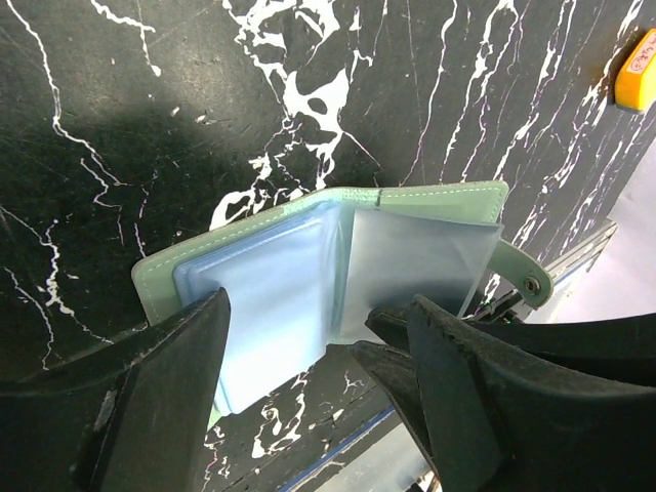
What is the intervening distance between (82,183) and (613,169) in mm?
496

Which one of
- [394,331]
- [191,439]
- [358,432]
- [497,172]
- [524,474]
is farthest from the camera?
[358,432]

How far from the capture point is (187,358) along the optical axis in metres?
0.10

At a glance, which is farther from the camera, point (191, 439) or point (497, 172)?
point (497, 172)

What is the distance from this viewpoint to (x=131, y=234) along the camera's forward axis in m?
0.12

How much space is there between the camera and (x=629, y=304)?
59.6 centimetres

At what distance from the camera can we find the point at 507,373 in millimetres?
74

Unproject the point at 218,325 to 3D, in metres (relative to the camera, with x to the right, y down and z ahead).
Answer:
(-0.034, 0.026, 0.136)

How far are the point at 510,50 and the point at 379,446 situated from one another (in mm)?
402

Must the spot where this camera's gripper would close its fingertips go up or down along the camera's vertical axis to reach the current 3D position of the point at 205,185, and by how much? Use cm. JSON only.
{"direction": "up", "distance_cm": 3.9}

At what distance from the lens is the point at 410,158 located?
0.19 metres

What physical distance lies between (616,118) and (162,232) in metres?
0.39

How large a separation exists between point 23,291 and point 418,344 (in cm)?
11.8

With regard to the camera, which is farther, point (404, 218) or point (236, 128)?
point (404, 218)

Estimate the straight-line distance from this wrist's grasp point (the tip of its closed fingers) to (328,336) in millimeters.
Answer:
74

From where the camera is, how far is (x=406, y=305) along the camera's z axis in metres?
0.21

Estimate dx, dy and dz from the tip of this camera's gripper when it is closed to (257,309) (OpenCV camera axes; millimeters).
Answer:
(-24, 6, 17)

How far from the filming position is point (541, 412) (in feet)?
0.19

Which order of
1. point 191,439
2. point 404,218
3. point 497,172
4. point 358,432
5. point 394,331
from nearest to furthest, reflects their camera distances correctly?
point 191,439 < point 404,218 < point 394,331 < point 497,172 < point 358,432

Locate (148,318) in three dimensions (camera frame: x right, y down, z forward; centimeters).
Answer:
(-6.1, 2.4, 14.1)

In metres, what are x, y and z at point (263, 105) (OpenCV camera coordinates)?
(-0.018, -0.045, 0.127)

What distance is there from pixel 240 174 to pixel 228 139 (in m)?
0.01

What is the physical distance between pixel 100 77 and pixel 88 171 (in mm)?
24

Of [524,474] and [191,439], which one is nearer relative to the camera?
[524,474]

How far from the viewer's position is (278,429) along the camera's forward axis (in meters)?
0.26

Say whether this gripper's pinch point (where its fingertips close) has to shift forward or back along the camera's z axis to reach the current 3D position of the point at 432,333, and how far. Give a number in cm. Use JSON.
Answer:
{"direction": "back", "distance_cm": 3.6}

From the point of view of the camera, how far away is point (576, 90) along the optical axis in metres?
0.26
